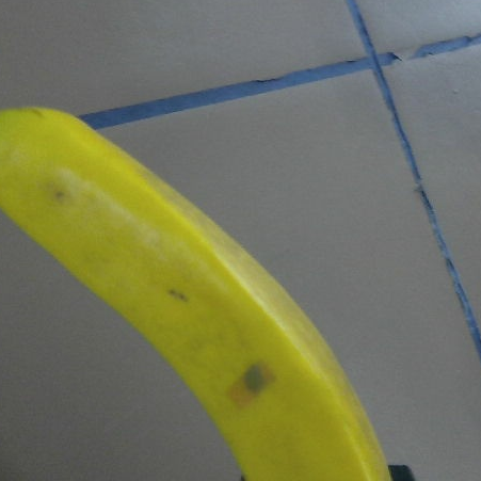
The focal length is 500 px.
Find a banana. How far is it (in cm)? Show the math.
Pixel: (262, 371)
Endpoints: (142, 334), (239, 246)
Size in pixels = √((239 − 142)² + (334 − 246)²) = 131 px
Actual size ≈ 3.0 cm
Depth = focal length × actual size ÷ size in pixels = 500 × 3.0 ÷ 131 = 11.5 cm
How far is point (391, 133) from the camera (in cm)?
40.3
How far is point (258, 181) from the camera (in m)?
0.34
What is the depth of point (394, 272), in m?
0.38
